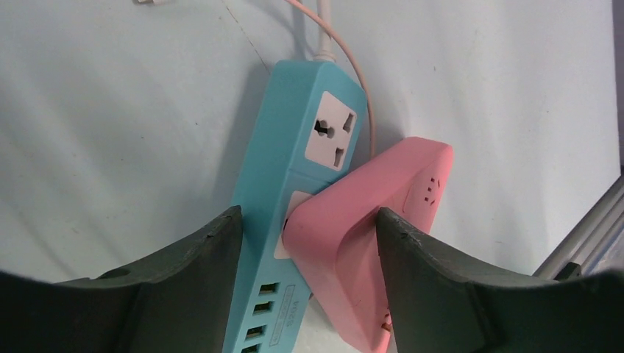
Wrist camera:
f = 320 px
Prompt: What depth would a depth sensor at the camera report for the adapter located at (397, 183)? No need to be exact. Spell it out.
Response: sixteen centimetres

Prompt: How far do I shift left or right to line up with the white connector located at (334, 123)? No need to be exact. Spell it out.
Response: right: one centimetre

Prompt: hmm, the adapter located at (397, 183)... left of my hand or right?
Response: right

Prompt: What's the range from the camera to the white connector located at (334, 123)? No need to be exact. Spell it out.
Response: fifteen centimetres

